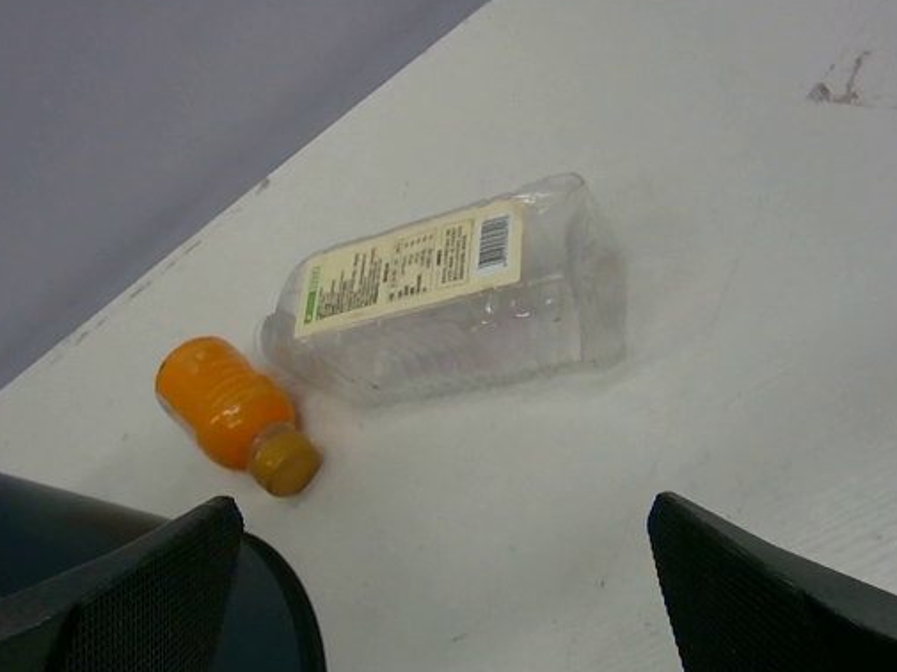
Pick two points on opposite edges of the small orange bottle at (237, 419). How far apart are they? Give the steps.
Real size ≈ 6.0 cm
Edges: (205, 452), (274, 383)
Apparent size = √((274 - 205)² + (452 - 383)²) = 98 px
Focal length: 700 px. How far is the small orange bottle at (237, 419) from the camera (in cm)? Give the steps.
Depth = focal length × real size / apparent size = 700 × 6.0 / 98 = 42.9 cm
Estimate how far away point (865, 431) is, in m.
0.30
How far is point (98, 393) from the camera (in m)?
0.60
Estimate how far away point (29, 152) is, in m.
0.55
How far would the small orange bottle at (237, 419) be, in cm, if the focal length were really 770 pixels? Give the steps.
Depth = focal length × real size / apparent size = 770 × 6.0 / 98 = 47.1 cm
